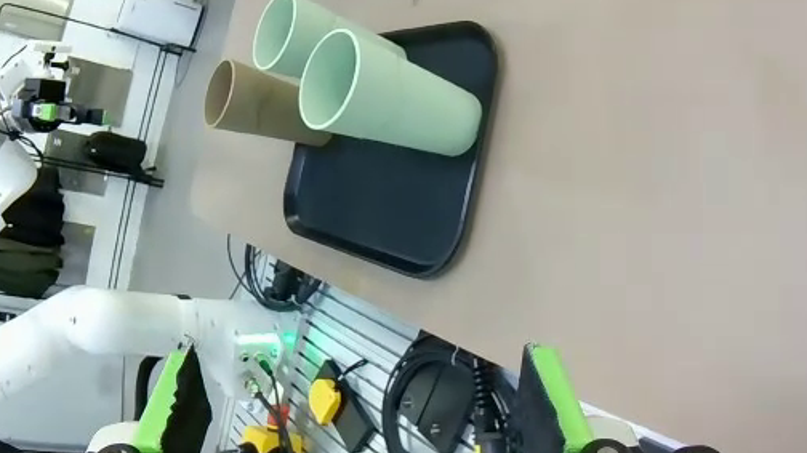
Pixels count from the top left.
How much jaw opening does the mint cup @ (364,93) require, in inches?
3 in.
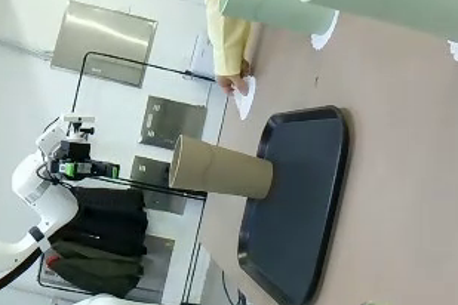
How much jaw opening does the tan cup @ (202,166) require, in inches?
3 in.
